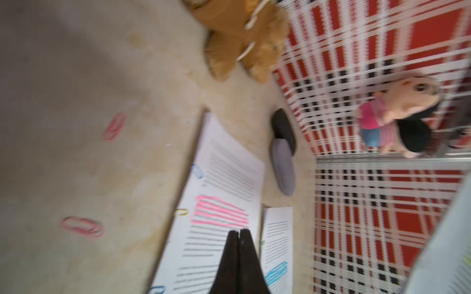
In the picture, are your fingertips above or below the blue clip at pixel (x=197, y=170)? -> below
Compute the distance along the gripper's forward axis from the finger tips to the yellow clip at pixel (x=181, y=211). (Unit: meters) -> 0.087 meters
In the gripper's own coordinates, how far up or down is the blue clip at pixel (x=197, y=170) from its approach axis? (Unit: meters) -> down 0.046 meters
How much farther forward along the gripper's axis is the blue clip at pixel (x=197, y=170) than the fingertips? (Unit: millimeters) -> 130 millimeters
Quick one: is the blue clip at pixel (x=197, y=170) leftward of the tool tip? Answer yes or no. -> yes
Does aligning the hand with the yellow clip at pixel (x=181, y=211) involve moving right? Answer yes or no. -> no
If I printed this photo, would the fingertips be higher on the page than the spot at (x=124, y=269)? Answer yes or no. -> yes
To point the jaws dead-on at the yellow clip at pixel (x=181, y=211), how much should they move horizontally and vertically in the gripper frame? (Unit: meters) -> left 0.071 meters, down 0.075 meters
